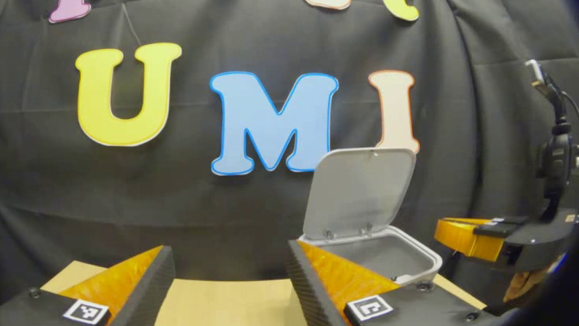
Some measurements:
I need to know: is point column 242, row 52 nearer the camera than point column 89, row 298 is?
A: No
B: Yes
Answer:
A
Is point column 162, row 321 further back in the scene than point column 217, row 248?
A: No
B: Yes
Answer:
A
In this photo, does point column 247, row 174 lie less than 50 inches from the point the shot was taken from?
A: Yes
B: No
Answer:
A
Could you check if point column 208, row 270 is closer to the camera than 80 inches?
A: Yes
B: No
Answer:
A
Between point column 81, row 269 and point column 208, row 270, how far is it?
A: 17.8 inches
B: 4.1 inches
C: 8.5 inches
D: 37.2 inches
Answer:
A
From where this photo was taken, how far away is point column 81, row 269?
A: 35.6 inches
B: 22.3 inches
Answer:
B
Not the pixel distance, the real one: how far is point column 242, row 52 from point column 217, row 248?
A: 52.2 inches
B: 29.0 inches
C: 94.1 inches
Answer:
B
